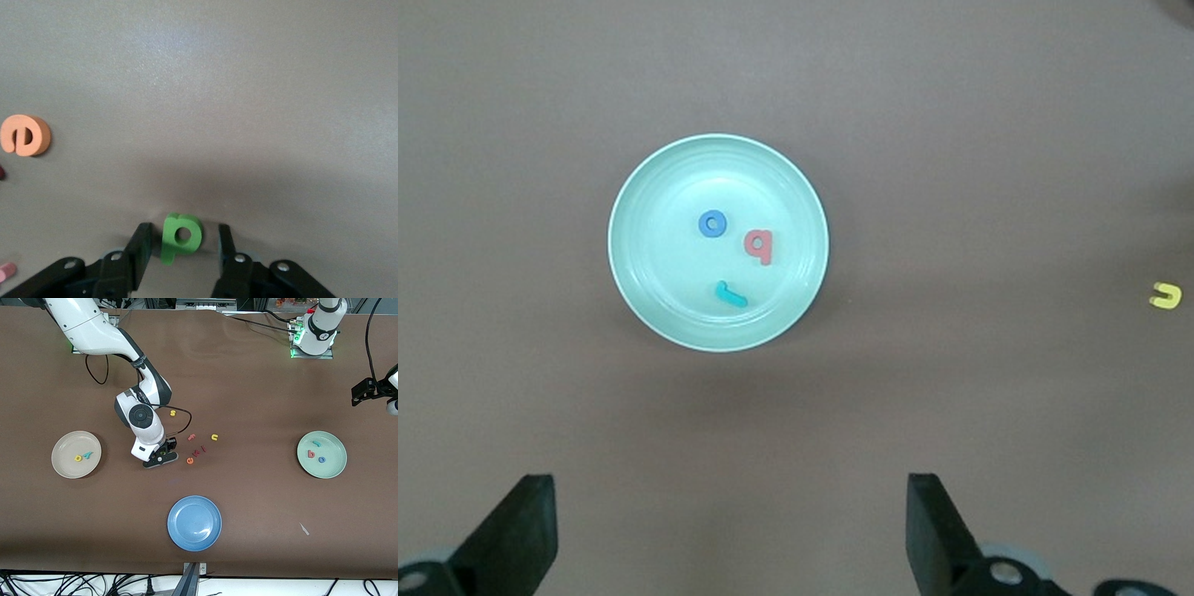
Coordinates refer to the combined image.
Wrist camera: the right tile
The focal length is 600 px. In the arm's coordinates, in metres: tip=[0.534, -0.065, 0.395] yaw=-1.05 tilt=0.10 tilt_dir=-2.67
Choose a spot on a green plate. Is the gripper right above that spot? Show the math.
Green plate: pixel (642, 194)
Where the gripper would land: (761, 249)
Offset right in the picture: about -0.105 m
Offset up in the picture: about 0.054 m
Picture right, in the arm's axes = (cos(yaw), sin(yaw)) = (cos(-1.05), sin(-1.05)) = (0.498, -0.867)
Picture up, in the arm's axes = (-sin(yaw), cos(yaw)) = (0.867, 0.498)
Move = offset right * picture right + offset up * picture up = -0.105 * (0.498, -0.867) + 0.054 * (0.867, 0.498) = (-0.005, 0.118) m
Target = tip + move = (0.534, -0.065) + (-0.005, 0.118) = (0.529, 0.053) m
Length of the move = sqrt((-0.005)^2 + 0.118^2) = 0.118 m
Lined up (within 0.02 m)? 0.118 >= 0.02, so no
